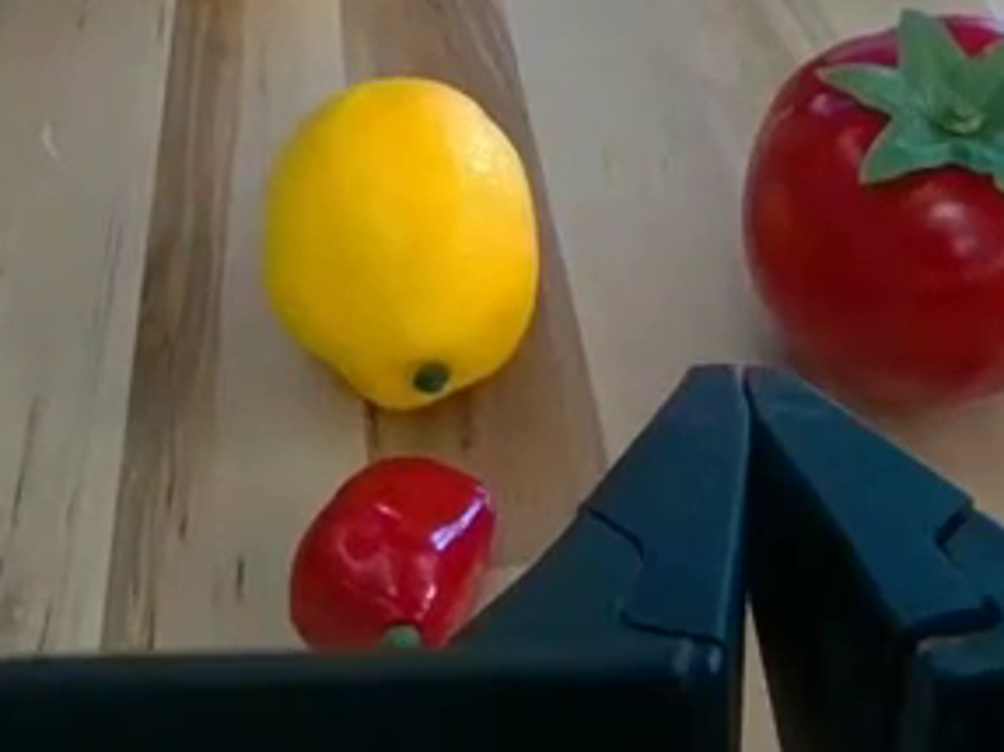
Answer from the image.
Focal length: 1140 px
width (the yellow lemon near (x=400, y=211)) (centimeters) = 4.8
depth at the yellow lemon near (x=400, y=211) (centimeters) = 19.8
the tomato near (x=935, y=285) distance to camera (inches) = 7.3
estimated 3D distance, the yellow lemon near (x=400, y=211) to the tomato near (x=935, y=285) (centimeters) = 9.1
